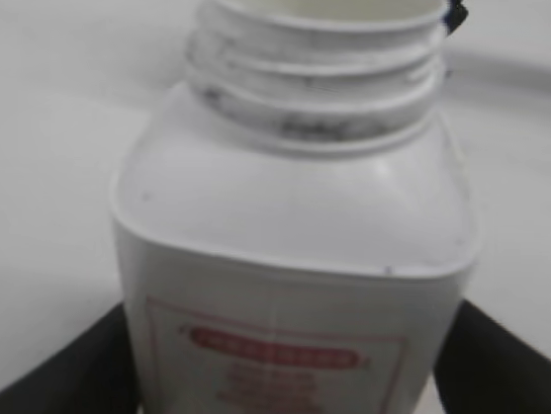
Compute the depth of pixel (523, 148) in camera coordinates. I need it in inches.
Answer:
10.0 inches
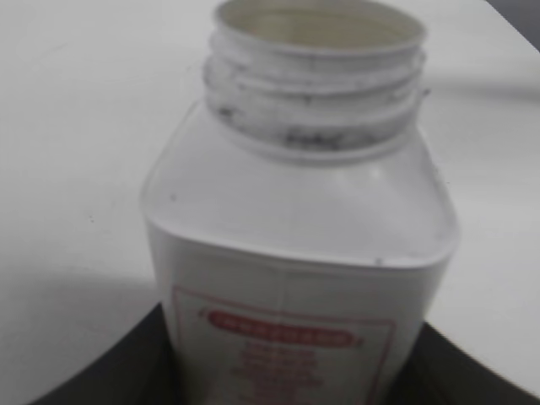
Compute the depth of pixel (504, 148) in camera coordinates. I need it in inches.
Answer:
9.7 inches
